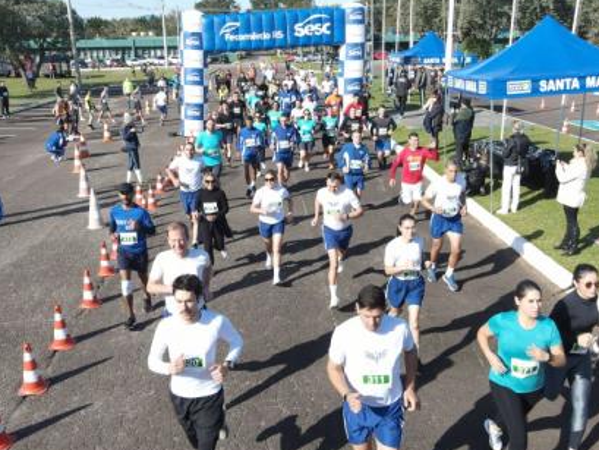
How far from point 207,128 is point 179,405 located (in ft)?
33.8

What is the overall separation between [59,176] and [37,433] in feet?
46.3

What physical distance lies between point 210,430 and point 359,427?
1113mm

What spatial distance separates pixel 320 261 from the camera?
34.2ft

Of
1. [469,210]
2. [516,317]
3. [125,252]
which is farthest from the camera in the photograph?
[469,210]

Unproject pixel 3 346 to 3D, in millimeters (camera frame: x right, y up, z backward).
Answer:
(-3873, -1593, -7584)

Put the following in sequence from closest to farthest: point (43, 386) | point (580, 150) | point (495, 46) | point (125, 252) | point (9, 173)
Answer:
point (43, 386)
point (125, 252)
point (580, 150)
point (9, 173)
point (495, 46)

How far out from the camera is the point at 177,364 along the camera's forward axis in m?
4.20

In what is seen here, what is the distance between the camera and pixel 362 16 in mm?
25808

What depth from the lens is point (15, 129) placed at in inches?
1180

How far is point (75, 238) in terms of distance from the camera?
39.9 feet

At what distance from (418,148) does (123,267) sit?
6321 mm

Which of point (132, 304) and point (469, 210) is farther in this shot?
point (469, 210)

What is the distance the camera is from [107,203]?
1489cm

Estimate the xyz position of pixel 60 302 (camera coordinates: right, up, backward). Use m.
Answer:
(-3.66, -1.19, -8.90)

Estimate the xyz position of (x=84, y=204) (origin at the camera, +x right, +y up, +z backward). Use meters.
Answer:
(-5.52, 0.52, -14.96)

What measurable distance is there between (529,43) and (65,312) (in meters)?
11.2

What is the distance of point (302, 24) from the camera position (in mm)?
24853

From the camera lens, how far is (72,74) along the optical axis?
74299 millimetres

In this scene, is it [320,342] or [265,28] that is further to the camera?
[265,28]

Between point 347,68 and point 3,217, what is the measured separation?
16.9m

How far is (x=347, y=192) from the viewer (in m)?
8.33

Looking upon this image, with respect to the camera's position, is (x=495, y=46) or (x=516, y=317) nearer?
(x=516, y=317)
